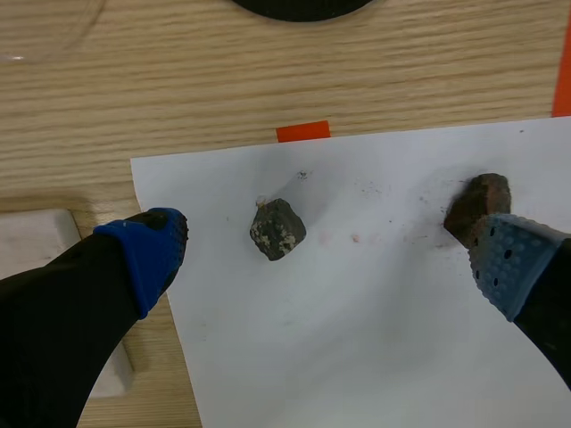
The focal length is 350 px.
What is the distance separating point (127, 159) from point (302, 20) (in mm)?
86

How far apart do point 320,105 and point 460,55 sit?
0.172 ft

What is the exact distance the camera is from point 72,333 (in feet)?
0.226

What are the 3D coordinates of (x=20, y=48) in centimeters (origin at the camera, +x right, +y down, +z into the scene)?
(-9.8, -6.3, 12.7)

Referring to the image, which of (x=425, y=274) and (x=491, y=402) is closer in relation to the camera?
(x=425, y=274)

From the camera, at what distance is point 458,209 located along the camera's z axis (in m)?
0.139

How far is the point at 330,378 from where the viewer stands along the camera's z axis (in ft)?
0.605

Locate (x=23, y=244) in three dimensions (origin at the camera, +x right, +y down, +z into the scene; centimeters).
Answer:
(-10.9, 1.0, 14.3)

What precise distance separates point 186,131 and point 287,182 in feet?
0.146

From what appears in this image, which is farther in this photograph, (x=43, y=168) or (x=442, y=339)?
(x=442, y=339)

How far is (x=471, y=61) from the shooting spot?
12.5 centimetres

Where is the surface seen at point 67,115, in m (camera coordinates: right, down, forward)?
(-0.087, -0.041, 0.136)

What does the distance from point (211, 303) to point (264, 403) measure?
71 mm

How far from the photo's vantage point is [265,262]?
159 mm

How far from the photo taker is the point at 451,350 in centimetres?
17.6

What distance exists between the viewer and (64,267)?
69mm

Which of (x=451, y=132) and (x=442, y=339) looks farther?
(x=442, y=339)

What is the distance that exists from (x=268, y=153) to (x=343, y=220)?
0.042 metres

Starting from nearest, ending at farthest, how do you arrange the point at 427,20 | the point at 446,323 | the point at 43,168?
the point at 427,20 → the point at 43,168 → the point at 446,323

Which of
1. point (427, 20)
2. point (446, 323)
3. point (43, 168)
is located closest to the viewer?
point (427, 20)

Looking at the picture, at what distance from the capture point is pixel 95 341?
76 millimetres

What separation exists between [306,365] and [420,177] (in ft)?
0.360

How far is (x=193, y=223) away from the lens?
152 millimetres
